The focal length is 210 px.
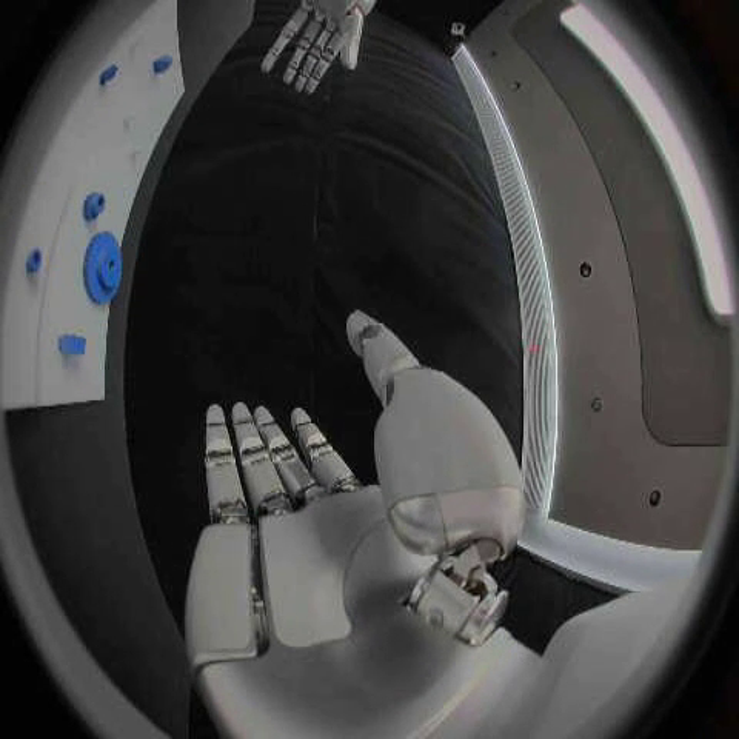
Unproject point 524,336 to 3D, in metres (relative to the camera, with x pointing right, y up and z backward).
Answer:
(0.873, 0.142, -0.928)

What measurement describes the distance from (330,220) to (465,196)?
767 millimetres

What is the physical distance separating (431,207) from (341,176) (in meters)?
0.389

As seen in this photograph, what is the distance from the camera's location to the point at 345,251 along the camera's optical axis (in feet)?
1.937

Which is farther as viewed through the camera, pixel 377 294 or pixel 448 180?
pixel 448 180

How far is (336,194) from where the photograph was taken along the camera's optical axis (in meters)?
0.591

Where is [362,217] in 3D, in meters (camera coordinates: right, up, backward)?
(-0.003, 0.399, -0.618)

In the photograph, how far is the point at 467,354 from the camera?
0.737 meters

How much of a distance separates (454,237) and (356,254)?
47.9 cm

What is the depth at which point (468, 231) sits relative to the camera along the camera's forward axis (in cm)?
82.1

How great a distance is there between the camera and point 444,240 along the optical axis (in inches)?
29.34

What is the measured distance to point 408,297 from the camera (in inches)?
25.78

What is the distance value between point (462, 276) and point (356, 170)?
20.92 inches

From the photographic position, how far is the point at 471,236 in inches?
32.52

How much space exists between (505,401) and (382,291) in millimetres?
699

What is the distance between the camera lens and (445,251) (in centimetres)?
74.2

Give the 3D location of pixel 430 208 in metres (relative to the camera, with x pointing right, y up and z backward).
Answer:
(0.276, 0.530, -0.737)

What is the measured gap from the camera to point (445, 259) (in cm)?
73.7

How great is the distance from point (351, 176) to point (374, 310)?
414mm
